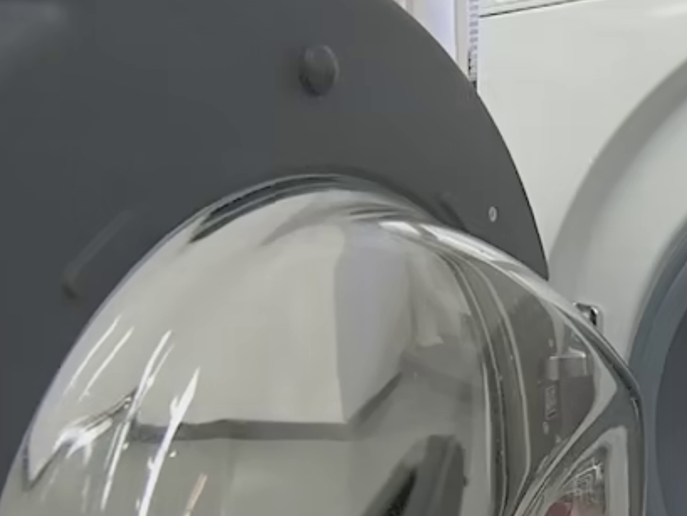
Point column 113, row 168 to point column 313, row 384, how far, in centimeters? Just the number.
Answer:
7.7
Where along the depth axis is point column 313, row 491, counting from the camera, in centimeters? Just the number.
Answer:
25.1
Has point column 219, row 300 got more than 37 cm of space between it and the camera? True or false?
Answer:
false
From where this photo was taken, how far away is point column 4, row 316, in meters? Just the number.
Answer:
0.222
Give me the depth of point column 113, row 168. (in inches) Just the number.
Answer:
9.7
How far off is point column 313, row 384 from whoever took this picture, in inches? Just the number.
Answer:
10.2
